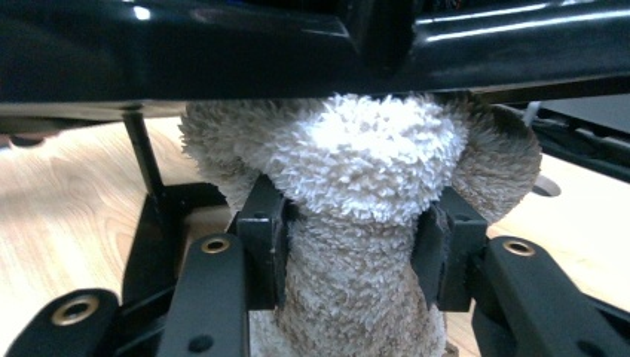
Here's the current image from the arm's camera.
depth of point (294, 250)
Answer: Approximately 91 millimeters.
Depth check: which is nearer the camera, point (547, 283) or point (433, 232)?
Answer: Point (547, 283).
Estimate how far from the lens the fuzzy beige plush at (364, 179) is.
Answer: Approximately 78 millimeters.
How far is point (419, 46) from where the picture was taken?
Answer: Approximately 72 millimeters.
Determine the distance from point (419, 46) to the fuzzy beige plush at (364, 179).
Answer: Approximately 32 millimeters.
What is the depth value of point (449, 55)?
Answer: Approximately 72 millimeters.
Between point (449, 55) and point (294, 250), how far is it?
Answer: Approximately 63 millimeters.
